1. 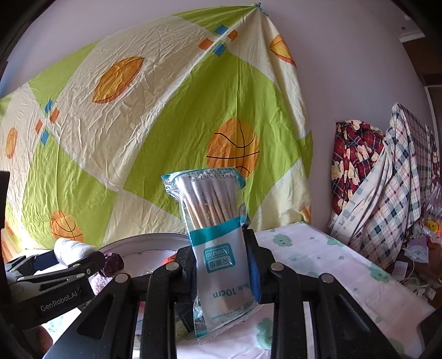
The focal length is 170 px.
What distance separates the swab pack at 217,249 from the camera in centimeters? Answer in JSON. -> {"result_cm": 8.9}
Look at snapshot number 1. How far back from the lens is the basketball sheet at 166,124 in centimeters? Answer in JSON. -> {"result_cm": 36.4}
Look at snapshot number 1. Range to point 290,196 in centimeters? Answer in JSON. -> {"result_cm": 42.3}
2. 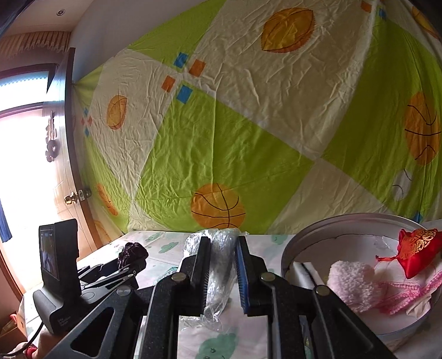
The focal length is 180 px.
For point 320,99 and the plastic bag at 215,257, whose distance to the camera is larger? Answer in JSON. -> {"result": "point 320,99"}
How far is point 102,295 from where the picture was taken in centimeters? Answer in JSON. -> {"result_cm": 12.2}
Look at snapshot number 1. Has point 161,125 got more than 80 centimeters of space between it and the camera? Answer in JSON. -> {"result": false}
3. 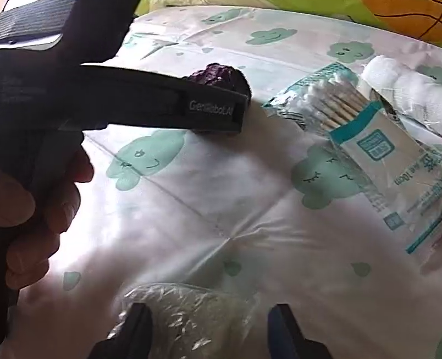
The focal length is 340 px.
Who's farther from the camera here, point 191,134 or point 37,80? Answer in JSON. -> {"result": "point 191,134"}
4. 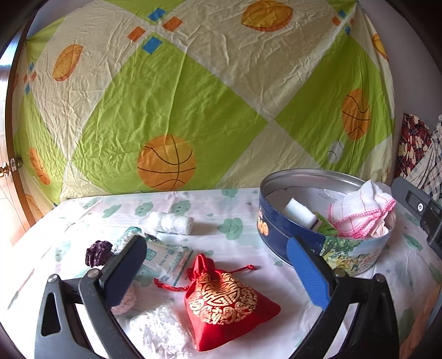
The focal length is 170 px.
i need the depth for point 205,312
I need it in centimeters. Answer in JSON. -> {"result_cm": 12.2}
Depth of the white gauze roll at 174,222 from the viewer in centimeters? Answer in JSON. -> {"result_cm": 27.5}
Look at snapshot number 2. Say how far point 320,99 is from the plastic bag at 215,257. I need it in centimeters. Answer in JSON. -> {"result_cm": 33.8}
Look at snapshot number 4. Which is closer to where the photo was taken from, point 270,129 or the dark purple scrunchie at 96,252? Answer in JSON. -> {"result": "dark purple scrunchie at 96,252"}
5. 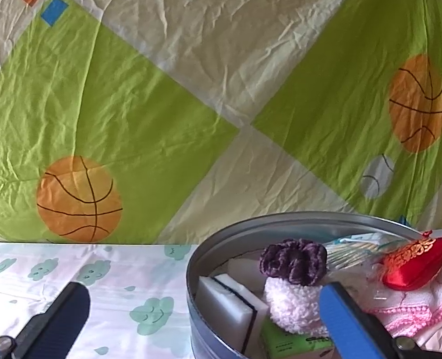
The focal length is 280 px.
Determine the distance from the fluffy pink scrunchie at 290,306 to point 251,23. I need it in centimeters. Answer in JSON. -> {"result_cm": 32.9}
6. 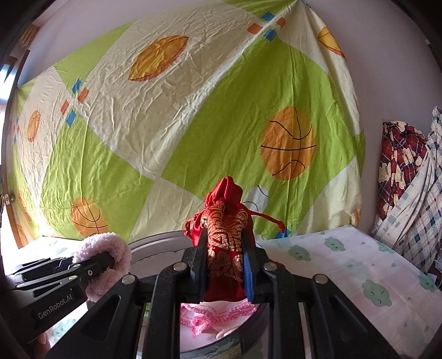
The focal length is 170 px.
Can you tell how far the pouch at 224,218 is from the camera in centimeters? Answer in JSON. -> {"result_cm": 12.7}
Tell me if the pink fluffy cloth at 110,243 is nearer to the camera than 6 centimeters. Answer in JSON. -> {"result": false}
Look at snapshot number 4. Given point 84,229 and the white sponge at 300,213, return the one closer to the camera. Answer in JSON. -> {"result": "white sponge at 300,213"}
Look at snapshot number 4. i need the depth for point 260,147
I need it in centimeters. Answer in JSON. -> {"result_cm": 39.5}
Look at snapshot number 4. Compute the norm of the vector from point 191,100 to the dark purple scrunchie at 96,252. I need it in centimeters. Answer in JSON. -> {"result_cm": 33.5}
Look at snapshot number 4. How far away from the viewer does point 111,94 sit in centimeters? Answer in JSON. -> {"result_cm": 30.0}
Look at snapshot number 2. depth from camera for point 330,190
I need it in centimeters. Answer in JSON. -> {"result_cm": 34.5}
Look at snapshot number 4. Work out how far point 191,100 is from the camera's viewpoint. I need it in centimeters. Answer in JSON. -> {"result_cm": 32.1}
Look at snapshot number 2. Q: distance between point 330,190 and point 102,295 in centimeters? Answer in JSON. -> {"result_cm": 43.0}
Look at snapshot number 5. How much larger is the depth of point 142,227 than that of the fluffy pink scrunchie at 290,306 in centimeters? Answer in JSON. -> {"result_cm": 24.5}
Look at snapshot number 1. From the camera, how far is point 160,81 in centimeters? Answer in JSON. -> {"result_cm": 33.5}
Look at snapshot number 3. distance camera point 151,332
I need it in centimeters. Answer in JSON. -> {"result_cm": 11.0}
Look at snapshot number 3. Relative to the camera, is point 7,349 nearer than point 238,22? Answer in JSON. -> {"result": true}
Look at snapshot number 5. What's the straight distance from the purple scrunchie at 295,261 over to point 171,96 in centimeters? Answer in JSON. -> {"result_cm": 24.9}
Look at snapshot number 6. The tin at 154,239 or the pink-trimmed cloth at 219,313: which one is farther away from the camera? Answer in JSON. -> {"result": "tin"}
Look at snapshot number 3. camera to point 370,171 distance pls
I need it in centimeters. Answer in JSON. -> {"result_cm": 14.7}
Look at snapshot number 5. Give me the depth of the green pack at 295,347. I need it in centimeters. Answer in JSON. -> {"result_cm": 16.8}
